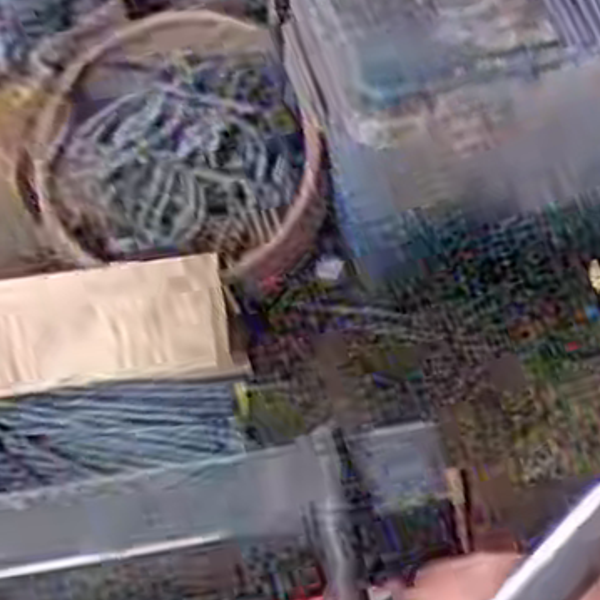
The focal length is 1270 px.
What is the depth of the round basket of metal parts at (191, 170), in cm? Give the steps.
Edge pixels: (17, 166), (329, 166)
Actual span ≈ 33.8 cm
Span in the image = 329 − 17 = 312 px
Depth = focal length × actual span ÷ span in the image = 1270 × 33.8 ÷ 312 = 137.6 cm
